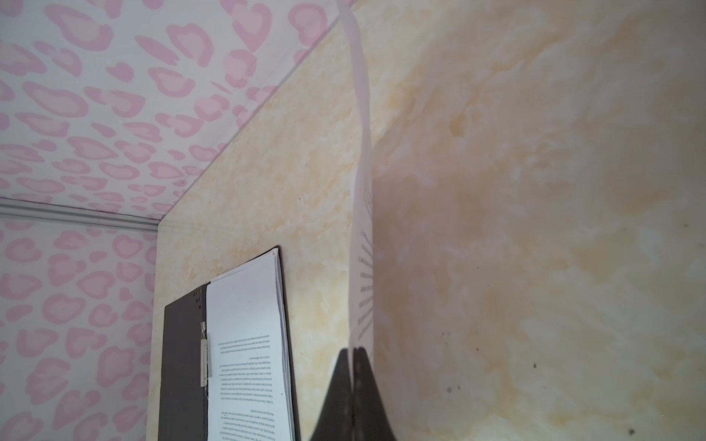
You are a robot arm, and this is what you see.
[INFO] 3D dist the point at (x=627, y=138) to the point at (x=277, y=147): 40.1 cm
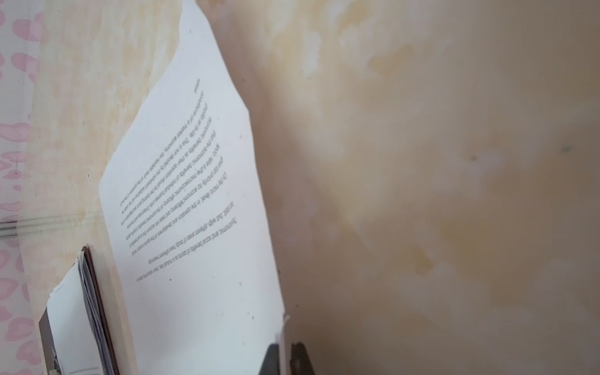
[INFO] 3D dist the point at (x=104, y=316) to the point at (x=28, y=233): 46.9 cm
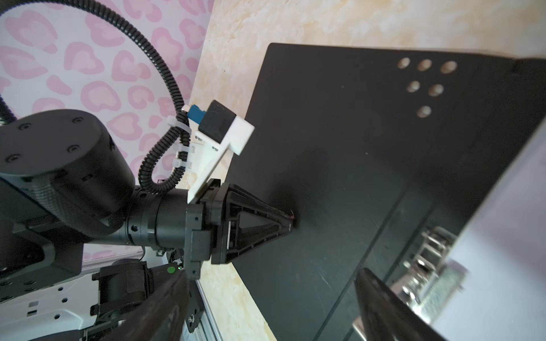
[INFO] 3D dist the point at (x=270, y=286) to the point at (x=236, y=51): 35.7 cm
